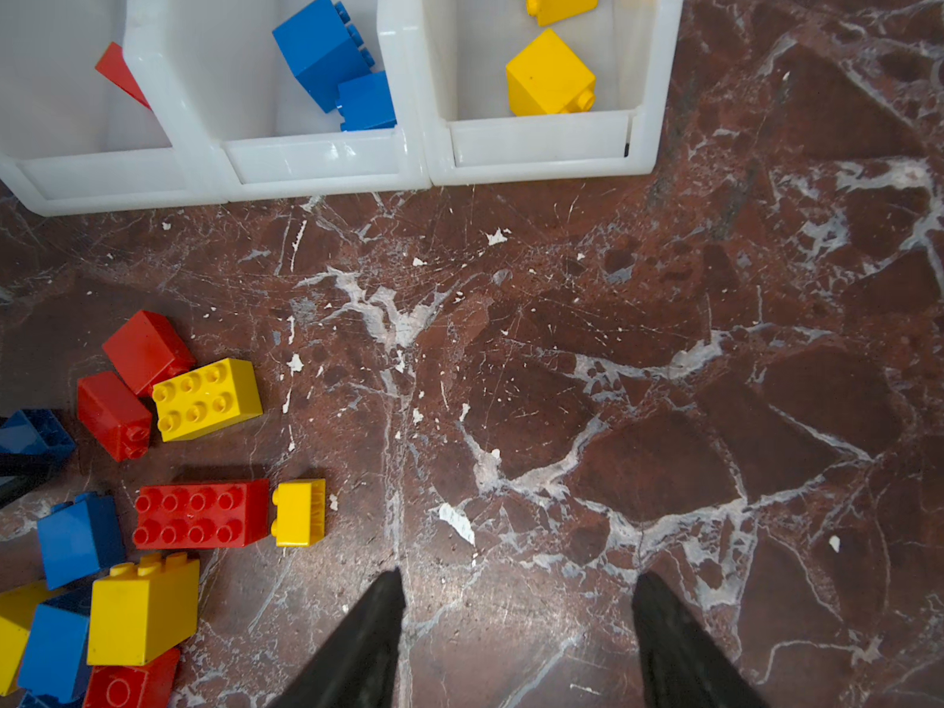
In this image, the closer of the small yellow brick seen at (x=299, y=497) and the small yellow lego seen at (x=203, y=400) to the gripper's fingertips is the small yellow brick.
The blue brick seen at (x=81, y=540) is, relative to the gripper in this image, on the left.
